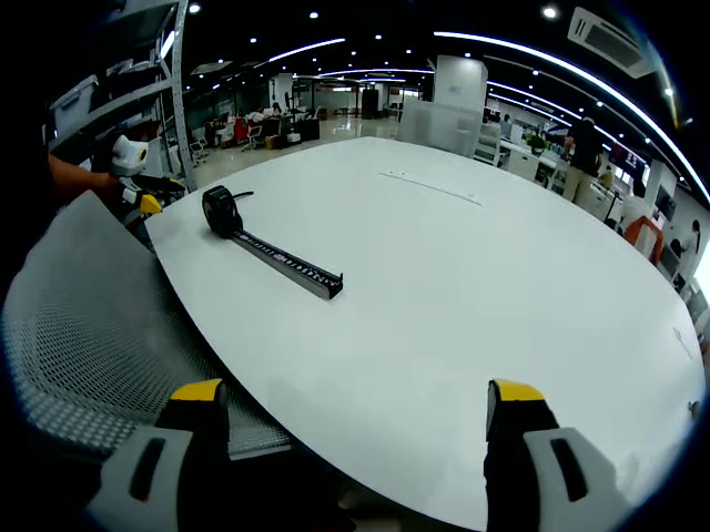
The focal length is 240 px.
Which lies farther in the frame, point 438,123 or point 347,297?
point 438,123

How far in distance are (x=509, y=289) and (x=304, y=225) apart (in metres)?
0.35

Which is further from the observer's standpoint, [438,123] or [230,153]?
[230,153]

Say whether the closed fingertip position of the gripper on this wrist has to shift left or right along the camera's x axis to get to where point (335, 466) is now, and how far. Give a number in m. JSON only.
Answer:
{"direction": "left", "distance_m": 0.022}

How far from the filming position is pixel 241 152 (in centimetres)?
405.3

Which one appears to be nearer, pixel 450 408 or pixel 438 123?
pixel 450 408

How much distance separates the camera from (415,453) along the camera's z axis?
0.15 m

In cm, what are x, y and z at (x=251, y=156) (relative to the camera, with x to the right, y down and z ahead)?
(-199.1, -219.4, 363.9)

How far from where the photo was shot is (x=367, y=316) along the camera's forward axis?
257 millimetres

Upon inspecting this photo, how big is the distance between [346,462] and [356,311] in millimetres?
161

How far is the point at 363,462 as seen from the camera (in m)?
0.14

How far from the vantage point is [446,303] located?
0.27 metres

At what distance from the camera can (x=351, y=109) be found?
533.5 cm

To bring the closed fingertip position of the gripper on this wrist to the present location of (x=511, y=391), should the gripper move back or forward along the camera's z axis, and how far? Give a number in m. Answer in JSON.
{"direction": "back", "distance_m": 0.048}

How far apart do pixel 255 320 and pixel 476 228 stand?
1.366 ft

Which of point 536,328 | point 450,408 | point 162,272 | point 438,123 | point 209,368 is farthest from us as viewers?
point 438,123

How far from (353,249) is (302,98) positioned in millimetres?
6698

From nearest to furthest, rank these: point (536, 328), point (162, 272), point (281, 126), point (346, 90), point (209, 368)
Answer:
point (209, 368) → point (536, 328) → point (162, 272) → point (281, 126) → point (346, 90)

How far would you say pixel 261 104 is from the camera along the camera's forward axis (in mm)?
4756

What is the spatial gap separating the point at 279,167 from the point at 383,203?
43.1cm

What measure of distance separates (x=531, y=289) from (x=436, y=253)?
16.9cm

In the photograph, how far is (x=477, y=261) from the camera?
338 millimetres

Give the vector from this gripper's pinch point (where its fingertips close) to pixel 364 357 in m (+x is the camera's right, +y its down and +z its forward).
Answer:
(0.002, 0.019, 0.093)

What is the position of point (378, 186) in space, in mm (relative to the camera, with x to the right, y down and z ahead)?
(51, -217, 548)

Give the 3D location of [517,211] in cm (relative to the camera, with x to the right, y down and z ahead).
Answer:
(43.2, -17.2, 51.3)

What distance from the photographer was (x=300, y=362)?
0.692 ft

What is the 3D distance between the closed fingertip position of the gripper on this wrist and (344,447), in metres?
0.08
